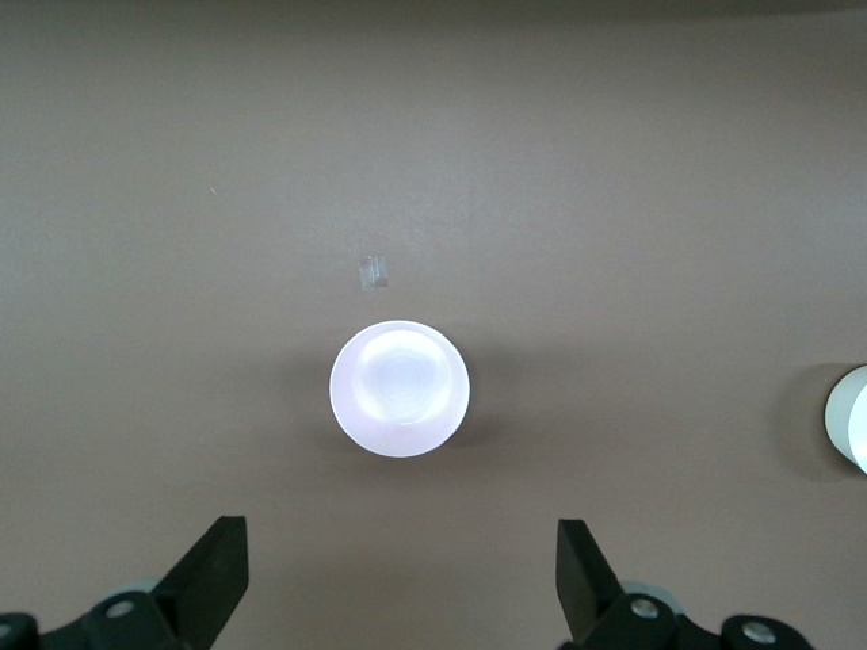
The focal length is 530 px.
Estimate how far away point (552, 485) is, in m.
0.506
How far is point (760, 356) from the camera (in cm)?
49.8
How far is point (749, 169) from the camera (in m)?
0.481
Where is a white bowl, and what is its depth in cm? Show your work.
Location: (398, 389)
Endpoints: (329, 389), (469, 389)
Size in the image = 469 - 329 = 140 px
True size ≈ 12.1 cm
Depth = focal length · true size / size in the image = 530 · 12.1 / 140 = 45.8 cm
